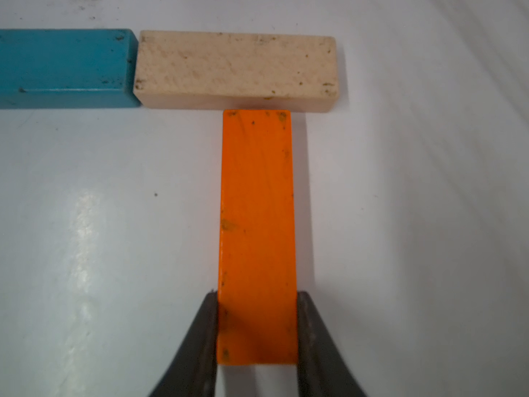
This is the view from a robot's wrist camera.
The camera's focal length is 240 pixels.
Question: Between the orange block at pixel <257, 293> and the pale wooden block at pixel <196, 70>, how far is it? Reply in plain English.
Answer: That's roughly 3.4 inches.

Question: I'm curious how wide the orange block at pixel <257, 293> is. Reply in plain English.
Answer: About 1.1 inches across.

